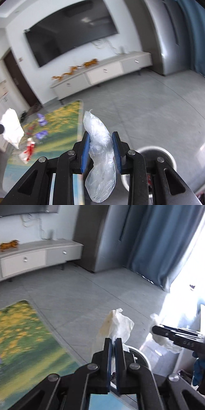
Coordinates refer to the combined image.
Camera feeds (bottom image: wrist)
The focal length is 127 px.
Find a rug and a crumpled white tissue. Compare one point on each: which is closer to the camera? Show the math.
Rug: at (18, 346), depth ~ 27.1 cm
Crumpled white tissue: at (116, 326), depth ~ 13.5 cm
Compare the depths: 13.5 < 27.1
Answer: crumpled white tissue
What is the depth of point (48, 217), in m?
1.203
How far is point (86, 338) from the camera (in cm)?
91.5
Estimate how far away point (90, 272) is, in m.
1.826
